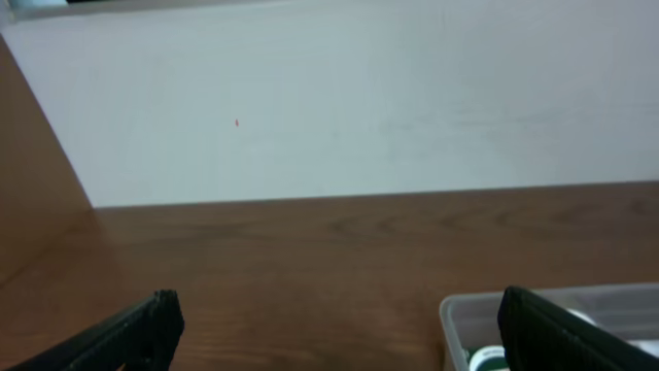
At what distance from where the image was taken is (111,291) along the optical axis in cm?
50.4

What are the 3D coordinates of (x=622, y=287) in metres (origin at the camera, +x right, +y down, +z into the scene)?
(0.292, 0.101, 0.333)

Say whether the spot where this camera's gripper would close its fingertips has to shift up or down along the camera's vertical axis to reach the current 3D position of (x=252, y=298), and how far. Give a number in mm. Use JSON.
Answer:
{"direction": "down", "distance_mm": 125}

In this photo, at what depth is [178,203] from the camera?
709mm

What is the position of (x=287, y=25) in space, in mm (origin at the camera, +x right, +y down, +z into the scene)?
(-70, -254, 526)

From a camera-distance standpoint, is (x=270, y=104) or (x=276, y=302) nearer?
(x=276, y=302)

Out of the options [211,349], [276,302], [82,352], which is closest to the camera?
[82,352]

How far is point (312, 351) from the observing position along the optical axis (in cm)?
39.3

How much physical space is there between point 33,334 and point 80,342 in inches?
21.59

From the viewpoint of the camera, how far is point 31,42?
0.553 meters

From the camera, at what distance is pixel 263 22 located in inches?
20.66

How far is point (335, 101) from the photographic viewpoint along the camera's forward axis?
58.4 cm

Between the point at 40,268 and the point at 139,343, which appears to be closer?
the point at 139,343

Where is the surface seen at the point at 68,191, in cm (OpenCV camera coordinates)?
(-52.9, 1.0, 66.3)

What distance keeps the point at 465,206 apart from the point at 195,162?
0.525m

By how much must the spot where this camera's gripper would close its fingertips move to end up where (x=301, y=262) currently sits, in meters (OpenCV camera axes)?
(-0.048, 0.086, 0.432)

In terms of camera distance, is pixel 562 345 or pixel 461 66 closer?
pixel 562 345

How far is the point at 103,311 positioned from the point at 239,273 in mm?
192

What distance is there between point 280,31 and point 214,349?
0.467m

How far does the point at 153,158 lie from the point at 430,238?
0.543 metres

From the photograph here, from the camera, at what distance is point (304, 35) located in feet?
1.746

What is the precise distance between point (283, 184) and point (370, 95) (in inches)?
9.62

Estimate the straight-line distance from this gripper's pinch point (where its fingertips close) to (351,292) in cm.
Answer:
39.0

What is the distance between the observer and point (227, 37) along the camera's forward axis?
21.18 inches

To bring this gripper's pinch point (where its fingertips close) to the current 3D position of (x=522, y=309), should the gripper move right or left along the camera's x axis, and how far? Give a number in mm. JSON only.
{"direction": "right", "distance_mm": 45}

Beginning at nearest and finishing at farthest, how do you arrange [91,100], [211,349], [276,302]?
[211,349] < [276,302] < [91,100]

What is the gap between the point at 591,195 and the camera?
2.035ft
